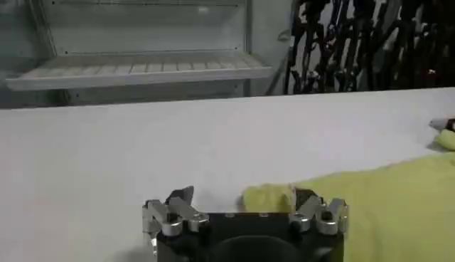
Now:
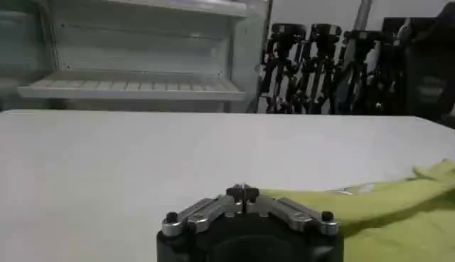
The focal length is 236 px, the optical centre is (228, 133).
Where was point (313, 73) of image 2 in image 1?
[349, 39]
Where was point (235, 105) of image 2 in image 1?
[256, 82]
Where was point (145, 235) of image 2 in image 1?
out of view
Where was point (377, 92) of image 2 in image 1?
[429, 57]
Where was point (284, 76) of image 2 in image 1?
[315, 44]
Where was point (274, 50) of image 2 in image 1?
[302, 14]
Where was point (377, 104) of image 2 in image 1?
[430, 70]
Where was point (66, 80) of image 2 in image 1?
[63, 68]
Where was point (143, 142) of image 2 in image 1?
[148, 152]
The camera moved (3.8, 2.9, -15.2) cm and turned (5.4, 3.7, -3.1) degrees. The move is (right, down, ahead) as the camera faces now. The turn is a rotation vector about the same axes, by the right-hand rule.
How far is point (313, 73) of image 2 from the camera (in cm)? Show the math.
Same point in image 1: (349, 39)
Lens distortion: small
With the camera's turn undone = (349, 39) rotated by (-5.4, -3.7, 3.1) degrees = (331, 72)
Disparity in x = 331 - 313 = 18 px
Pixels from centre = 331 - 228 = 103 px
Depth = (focal length · move right - pixels from centre · move ahead) / disparity = (236 · 3.8 - 103 · (-15.2)) / 18 = (896.8 - (-1565.6)) / 18 = 2462.4 / 18 = 136.8 cm
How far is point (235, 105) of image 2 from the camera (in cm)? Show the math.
Same point in image 1: (256, 82)
Lens distortion: small
With the camera's turn undone = (256, 82) rotated by (-5.4, -3.7, 3.1) degrees = (242, 106)
Disparity in x = 242 - 235 = 7 px, too small to triangulate
Depth ≈ 154.2 cm
